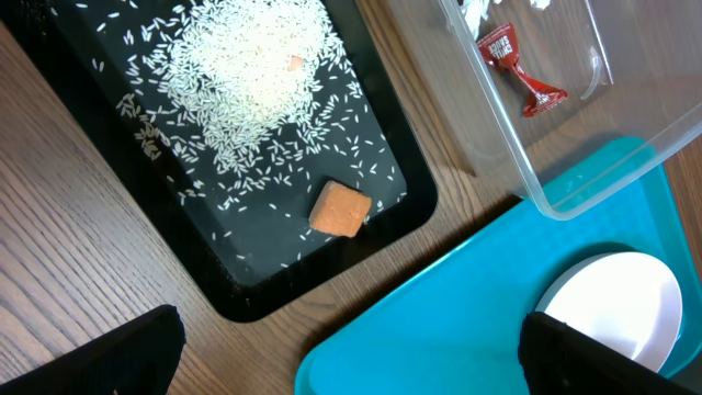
<question>how far from the black tray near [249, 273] are the gripper tips right now
Reply in plain English.</question>
<answer>Approximately 216 mm.</answer>
<question>Which way and how far, horizontally and vertically, to line the fingers up with the red wrapper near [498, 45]? Reply in plain English.</question>
<answer>Adjust 115 mm to the right and 58 mm up.</answer>
<question>What is the distance between the camera and the red wrapper? Reply in plain English.</question>
<answer>278 mm, roughly.</answer>
